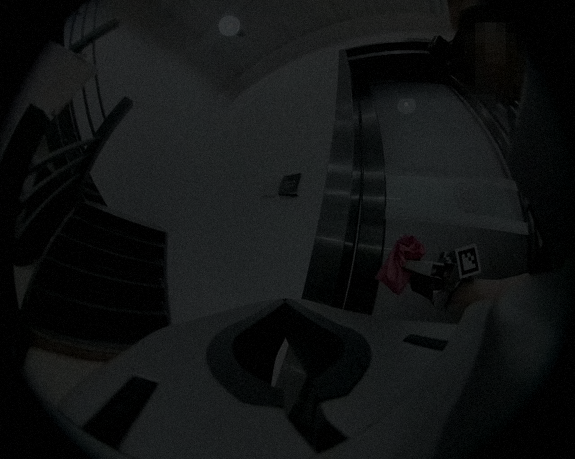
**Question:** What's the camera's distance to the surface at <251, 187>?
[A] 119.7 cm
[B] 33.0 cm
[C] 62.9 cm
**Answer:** C

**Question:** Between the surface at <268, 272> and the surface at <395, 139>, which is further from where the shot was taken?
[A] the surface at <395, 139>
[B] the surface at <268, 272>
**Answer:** A

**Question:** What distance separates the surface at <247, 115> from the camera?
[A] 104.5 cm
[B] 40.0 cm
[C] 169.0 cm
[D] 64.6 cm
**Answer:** A

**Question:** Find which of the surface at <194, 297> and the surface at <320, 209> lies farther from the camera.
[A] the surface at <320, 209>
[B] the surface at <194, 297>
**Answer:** B

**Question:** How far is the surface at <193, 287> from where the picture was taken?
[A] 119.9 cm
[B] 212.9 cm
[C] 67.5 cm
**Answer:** C

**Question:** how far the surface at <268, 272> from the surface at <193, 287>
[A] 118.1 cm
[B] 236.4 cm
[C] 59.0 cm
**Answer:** C

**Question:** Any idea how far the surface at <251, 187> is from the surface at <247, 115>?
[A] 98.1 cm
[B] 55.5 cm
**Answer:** A

